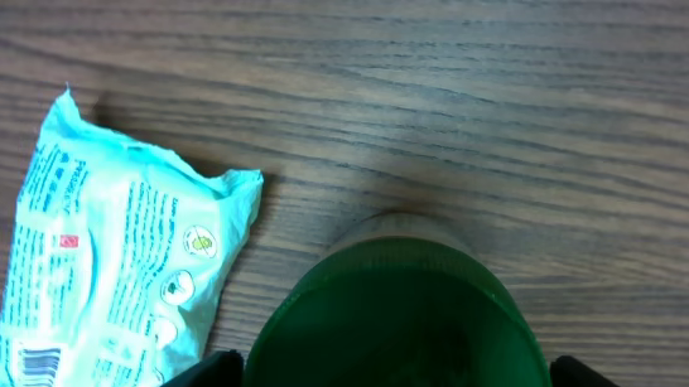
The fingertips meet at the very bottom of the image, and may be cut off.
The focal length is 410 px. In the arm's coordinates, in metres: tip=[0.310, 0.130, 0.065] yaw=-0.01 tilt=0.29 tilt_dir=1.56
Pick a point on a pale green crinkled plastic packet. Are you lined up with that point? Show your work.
Pale green crinkled plastic packet: at (133, 226)
Going straight down, the gripper lands at: (396, 375)
Gap right in the picture ≈ -0.092 m
Gap up in the picture ≈ 0.027 m
Picture right, in the arm's axes = (cos(yaw), sin(yaw)) = (cos(-0.01), sin(-0.01)) = (1.000, -0.010)
Picture up, in the arm's axes = (-sin(yaw), cos(yaw)) = (0.010, 1.000)
Move = gap right × picture right + gap up × picture up = -0.092 × (1.000, -0.010) + 0.027 × (0.010, 1.000) = (-0.092, 0.028) m
Target = tip + move = (0.310, 0.130) + (-0.092, 0.028) = (0.218, 0.158) m
Distance to move = √((-0.092)² + 0.028²) = 0.096 m
Lined up (within 0.02 m)? 0.096 ≥ 0.02, so no
